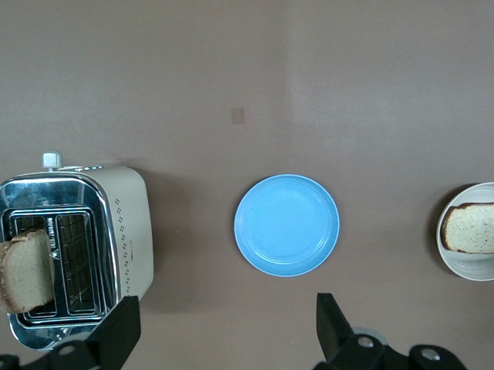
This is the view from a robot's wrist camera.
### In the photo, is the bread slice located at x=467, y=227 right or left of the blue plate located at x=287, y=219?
Right.

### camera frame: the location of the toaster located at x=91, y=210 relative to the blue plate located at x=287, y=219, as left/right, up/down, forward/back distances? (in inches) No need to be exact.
Left 11 inches / up 1 inch / back 7 inches.

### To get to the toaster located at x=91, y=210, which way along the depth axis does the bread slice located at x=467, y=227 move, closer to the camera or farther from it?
Closer.

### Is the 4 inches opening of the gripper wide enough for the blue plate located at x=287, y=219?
No.

